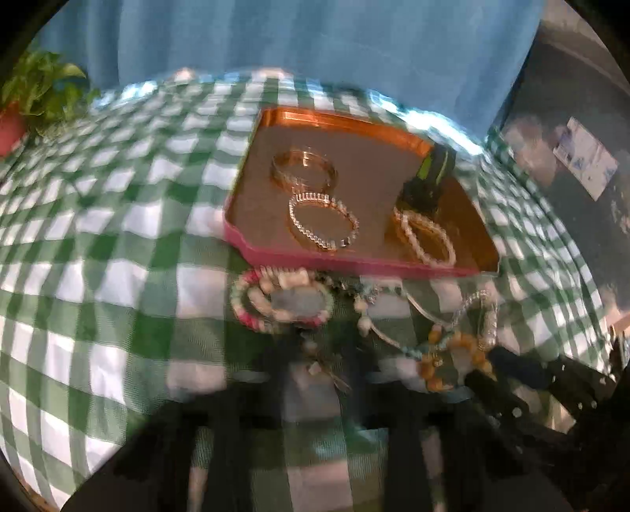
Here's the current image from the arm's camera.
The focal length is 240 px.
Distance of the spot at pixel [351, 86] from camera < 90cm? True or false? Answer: true
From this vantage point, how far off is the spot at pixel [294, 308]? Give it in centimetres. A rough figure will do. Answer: 14cm
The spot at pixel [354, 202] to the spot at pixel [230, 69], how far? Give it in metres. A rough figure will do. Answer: 0.42m
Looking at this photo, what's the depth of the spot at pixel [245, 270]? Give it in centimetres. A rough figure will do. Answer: 14cm
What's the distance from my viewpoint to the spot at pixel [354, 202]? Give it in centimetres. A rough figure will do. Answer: 21cm
